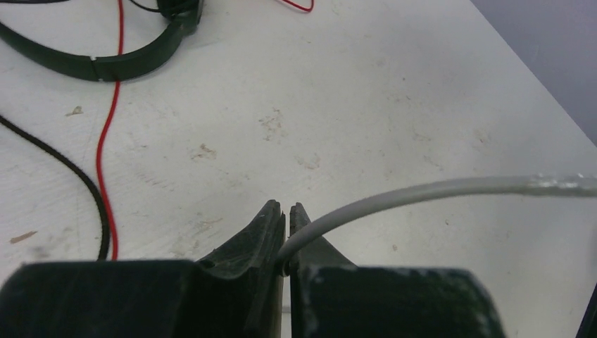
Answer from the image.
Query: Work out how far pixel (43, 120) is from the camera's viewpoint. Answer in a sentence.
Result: Its depth is about 21.1 centimeters.
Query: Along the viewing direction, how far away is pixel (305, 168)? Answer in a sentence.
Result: The camera is 27.6 centimeters from pixel (305, 168).
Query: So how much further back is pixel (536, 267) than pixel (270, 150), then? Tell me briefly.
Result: By about 6.8 centimeters.
